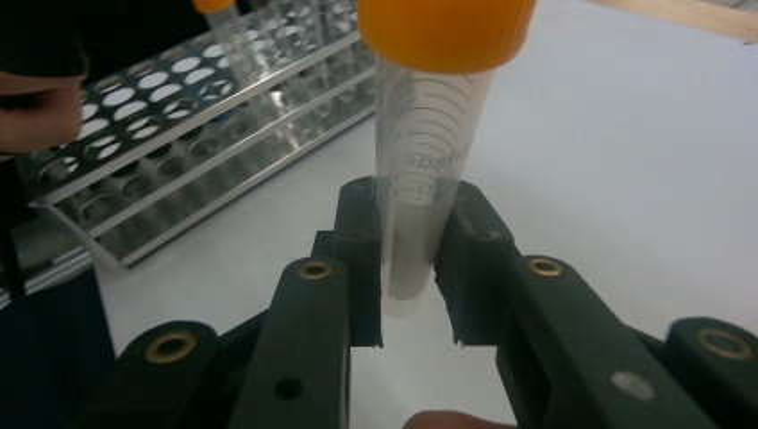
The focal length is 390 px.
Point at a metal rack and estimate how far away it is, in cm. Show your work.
Pixel: (244, 131)
Opposite edges: (160, 54), (245, 188)
Apparent size = sqrt((245 - 160)**2 + (188 - 54)**2) = 159 px
Physical size ~ 11.3 cm
Depth = focal length * physical size / apparent size = 390 * 11.3 / 159 = 27.7 cm
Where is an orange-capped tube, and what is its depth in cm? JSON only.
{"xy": [438, 36], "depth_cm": 4.3}
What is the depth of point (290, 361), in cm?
5.3
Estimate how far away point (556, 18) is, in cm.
37.9
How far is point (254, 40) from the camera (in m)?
0.27
